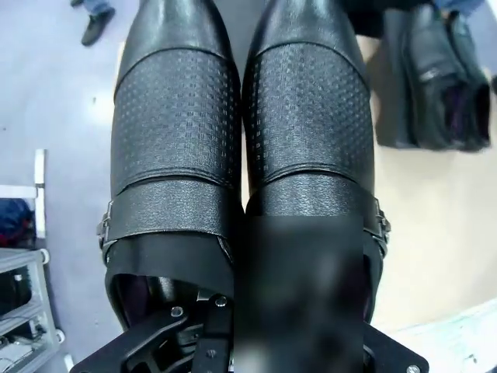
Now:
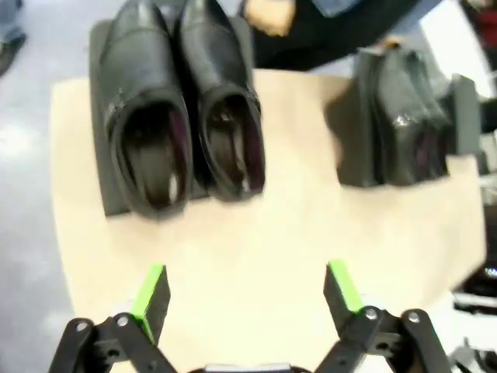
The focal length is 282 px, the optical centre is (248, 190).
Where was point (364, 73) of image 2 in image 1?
[395, 30]
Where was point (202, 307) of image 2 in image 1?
hidden
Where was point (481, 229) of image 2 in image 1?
out of view
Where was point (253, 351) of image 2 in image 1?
hidden
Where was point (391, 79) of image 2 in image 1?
[423, 36]
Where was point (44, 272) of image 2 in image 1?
hidden
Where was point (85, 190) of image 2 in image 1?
hidden
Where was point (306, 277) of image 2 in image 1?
hidden
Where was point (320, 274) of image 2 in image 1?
hidden
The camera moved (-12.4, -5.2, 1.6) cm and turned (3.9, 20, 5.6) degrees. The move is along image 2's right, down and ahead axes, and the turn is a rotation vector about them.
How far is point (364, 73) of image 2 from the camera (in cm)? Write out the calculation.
Match in image 1: (395, 30)
Lens distortion: too large to triangulate
Estimated depth ~ 43.0 cm
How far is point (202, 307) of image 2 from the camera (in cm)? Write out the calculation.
Match in image 1: hidden, so can't triangulate
Estimated depth ~ 39.8 cm
